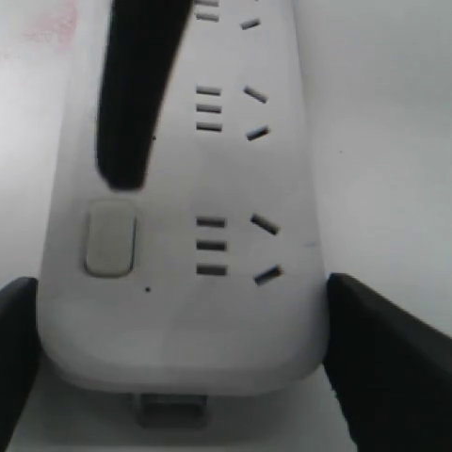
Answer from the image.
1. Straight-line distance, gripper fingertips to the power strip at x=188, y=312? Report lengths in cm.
Roughly 2.1 centimeters
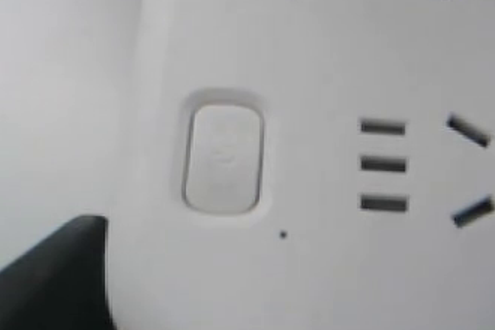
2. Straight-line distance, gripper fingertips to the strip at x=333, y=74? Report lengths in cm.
Roughly 3.7 centimeters
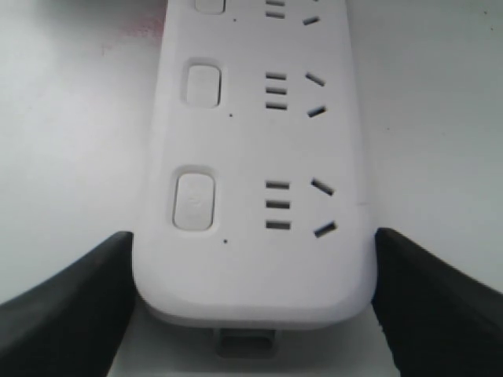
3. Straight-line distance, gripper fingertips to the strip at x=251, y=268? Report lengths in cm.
Roughly 2.2 centimeters
